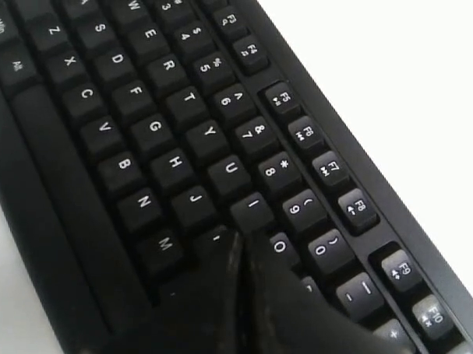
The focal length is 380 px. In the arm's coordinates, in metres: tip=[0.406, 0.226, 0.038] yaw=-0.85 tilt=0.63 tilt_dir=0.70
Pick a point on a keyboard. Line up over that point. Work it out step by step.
Keyboard: pixel (157, 126)
Where the gripper would land: (239, 278)
Offset right in the picture ≈ -0.036 m
Offset up in the picture ≈ 0.062 m
Picture right, in the arm's axes = (cos(yaw), sin(yaw)) = (cos(-0.85), sin(-0.85)) = (0.660, -0.751)
Picture up, in the arm's axes = (-sin(yaw), cos(yaw)) = (0.751, 0.660)
Move = offset right · picture right + offset up · picture up = -0.036 · (0.660, -0.751) + 0.062 · (0.751, 0.660) = (0.023, 0.068) m
Target = tip + move = (0.406, 0.226) + (0.023, 0.068) = (0.429, 0.294) m
Length of the move = √(0.023² + 0.068²) = 0.072 m
Lined up before moving (within 0.02 m)? 0.072 ≥ 0.02, so no
